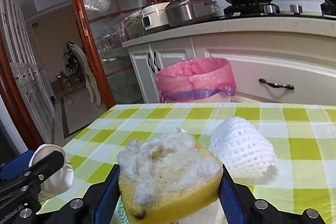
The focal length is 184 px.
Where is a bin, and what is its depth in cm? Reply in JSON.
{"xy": [194, 81], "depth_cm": 48.1}
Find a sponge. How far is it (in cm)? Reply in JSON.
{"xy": [167, 179], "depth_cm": 10.1}
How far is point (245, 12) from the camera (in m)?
0.65
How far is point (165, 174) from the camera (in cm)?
10.5
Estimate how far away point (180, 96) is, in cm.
52.1
